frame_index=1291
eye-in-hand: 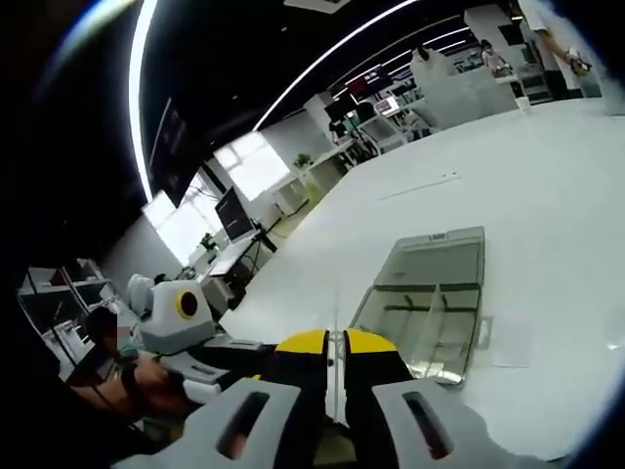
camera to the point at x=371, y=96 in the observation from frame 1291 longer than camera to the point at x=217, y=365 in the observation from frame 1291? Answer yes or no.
Yes.
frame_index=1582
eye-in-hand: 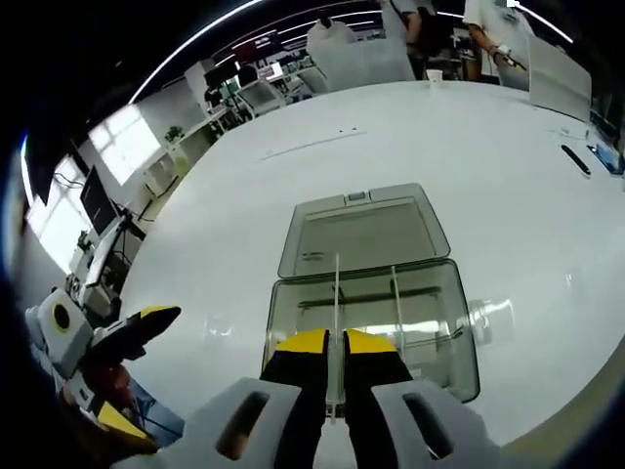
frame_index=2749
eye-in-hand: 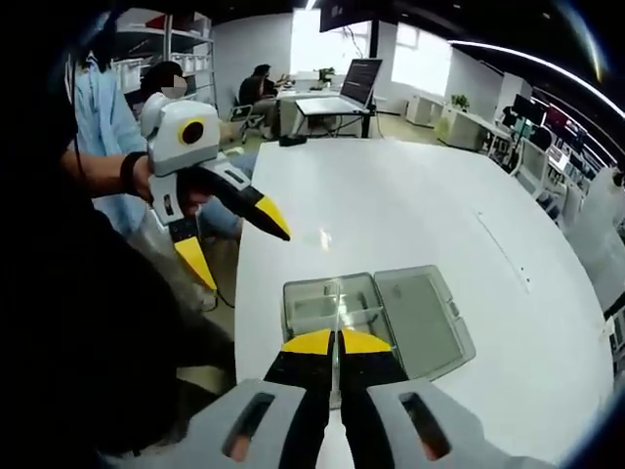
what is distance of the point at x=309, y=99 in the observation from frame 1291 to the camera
The depth is 5.31 meters.
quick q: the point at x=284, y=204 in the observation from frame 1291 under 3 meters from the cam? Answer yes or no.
No.
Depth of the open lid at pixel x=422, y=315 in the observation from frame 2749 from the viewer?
The depth is 0.26 meters.
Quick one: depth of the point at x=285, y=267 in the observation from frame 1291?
That's 0.70 meters.
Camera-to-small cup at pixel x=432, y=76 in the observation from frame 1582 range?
The small cup at pixel x=432, y=76 in the observation from frame 1582 sits about 0.57 meters away.
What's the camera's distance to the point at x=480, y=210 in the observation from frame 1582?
The depth is 0.22 meters.
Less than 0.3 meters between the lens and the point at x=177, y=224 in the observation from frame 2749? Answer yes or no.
Yes.
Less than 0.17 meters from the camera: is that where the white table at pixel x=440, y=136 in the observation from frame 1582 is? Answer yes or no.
No.
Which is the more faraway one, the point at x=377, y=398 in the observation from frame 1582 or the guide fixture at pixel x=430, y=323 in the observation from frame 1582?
Farther: the guide fixture at pixel x=430, y=323 in the observation from frame 1582
